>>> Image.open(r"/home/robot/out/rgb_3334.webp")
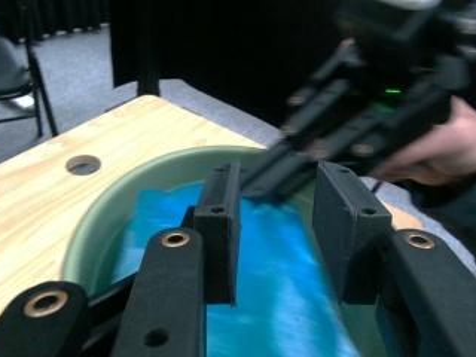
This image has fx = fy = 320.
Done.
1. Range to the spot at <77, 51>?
Approximately 2127 mm.
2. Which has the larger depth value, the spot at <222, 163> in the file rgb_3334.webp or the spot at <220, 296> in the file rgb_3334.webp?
Farther: the spot at <222, 163> in the file rgb_3334.webp
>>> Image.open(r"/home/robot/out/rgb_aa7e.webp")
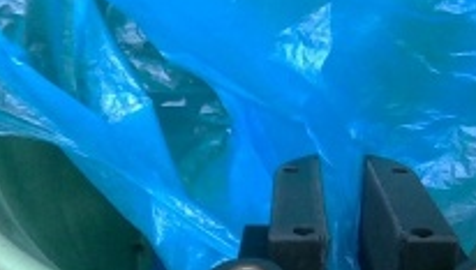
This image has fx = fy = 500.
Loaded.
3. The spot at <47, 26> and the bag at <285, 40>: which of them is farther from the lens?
It's the spot at <47, 26>.
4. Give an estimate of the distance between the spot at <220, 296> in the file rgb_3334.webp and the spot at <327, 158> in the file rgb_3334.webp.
About 109 mm.
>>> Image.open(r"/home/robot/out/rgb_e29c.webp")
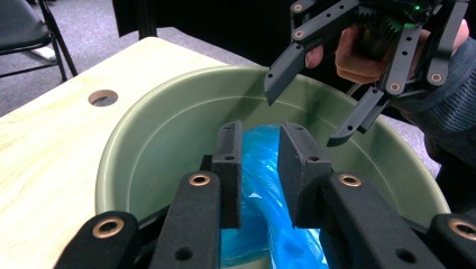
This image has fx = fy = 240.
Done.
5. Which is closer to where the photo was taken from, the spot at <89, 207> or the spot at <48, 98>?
Should be the spot at <89, 207>.
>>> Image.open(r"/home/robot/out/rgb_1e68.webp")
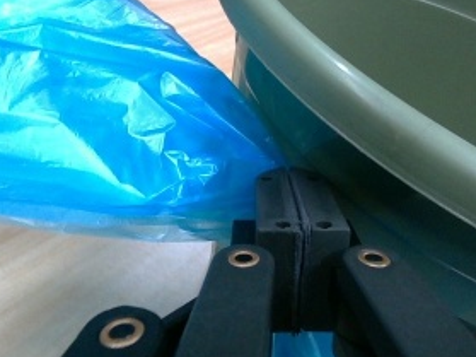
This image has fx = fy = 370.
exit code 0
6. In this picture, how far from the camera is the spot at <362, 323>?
Its depth is about 62 mm.
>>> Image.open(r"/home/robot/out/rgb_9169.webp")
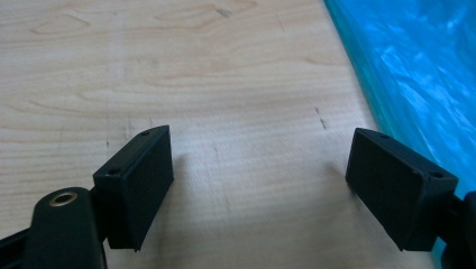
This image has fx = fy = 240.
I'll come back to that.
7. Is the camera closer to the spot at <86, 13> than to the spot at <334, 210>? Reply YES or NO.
NO
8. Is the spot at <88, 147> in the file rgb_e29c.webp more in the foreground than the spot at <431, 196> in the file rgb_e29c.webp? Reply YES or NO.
NO
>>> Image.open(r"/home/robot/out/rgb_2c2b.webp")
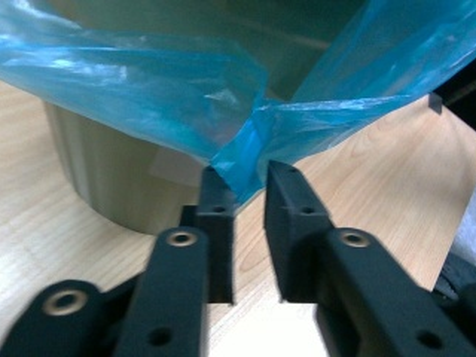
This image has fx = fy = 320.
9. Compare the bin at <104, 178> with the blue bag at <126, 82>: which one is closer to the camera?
I'd say the blue bag.
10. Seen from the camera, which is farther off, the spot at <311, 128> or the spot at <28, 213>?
The spot at <28, 213> is further away.
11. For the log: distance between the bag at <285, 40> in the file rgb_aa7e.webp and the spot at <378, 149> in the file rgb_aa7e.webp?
Roughly 36 mm in a straight line.
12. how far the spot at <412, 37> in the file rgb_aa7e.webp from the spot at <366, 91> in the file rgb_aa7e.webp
The distance is about 20 mm.
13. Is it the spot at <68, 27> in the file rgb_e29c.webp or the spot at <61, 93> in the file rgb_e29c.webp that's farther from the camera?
The spot at <68, 27> in the file rgb_e29c.webp, it's more distant.
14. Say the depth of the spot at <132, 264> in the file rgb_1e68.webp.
Somewhere near 250 mm.
